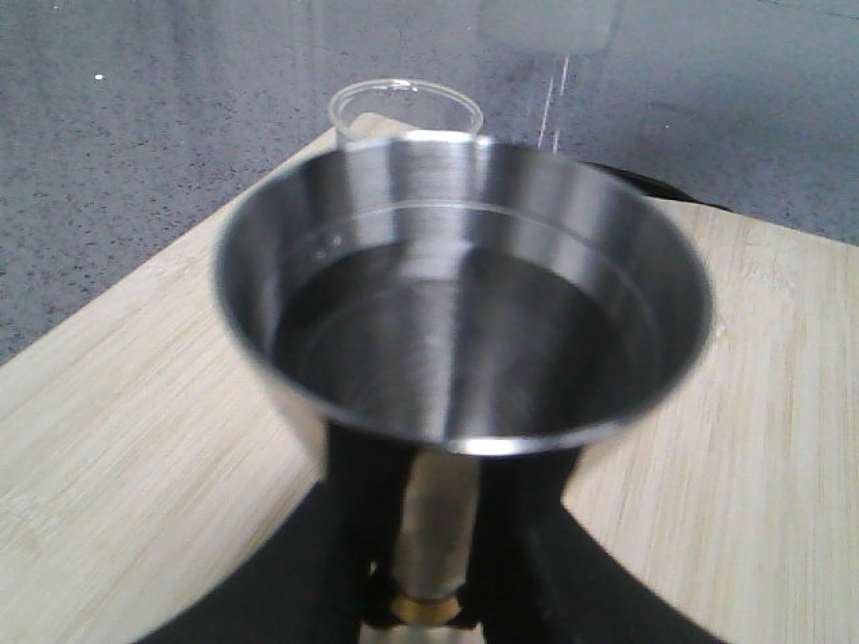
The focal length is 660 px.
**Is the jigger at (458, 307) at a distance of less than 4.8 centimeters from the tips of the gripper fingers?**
yes

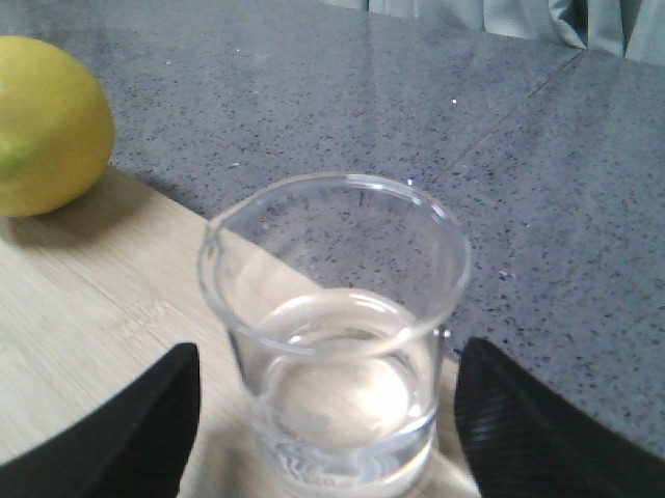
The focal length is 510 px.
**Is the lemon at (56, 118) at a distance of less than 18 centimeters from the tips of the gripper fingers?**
yes

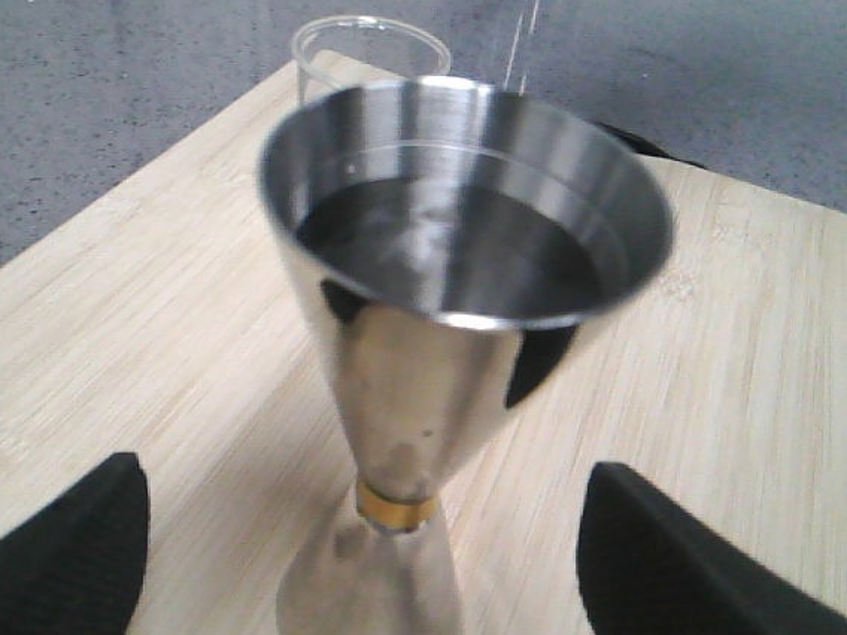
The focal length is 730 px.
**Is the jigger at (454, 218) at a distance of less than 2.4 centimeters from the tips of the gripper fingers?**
no

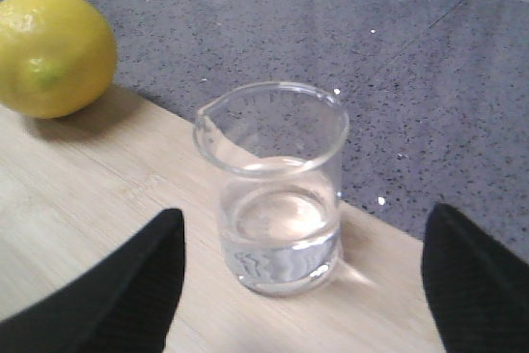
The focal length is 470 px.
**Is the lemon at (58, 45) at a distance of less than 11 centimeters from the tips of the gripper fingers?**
no

